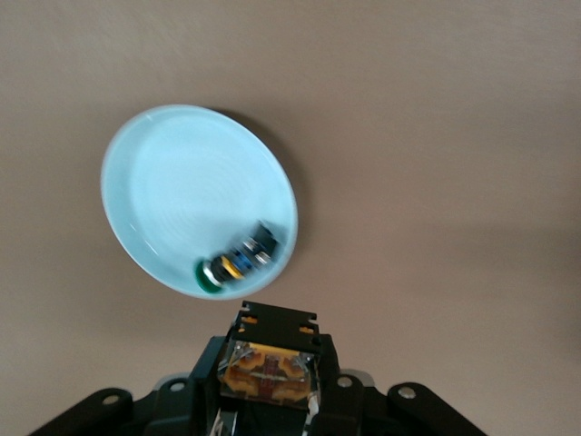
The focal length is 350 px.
Which one is farther, camera-wise: the orange switch at (270, 371) or the light-blue plate at (172, 182)?

Probably the light-blue plate.

Taking 20 centimetres as the threshold, is the point at (75, 138) beyond it from the camera? Yes or no?

Yes

Which is at less depth: the point at (502, 286) or the point at (363, 64)?

That would be the point at (363, 64).

depth of the point at (285, 253)
A rough figure will do.

Approximately 32 centimetres.

how far between the orange switch at (270, 371) and the light-blue plate at (172, 182)
A rough figure will do.

Estimated: 25 centimetres.

How do the point at (187, 384) and the point at (444, 91) compare, which is closer to the camera?

The point at (187, 384) is closest.

does the camera sit more than 21 centimetres from the point at (546, 382)
Yes or no?

Yes

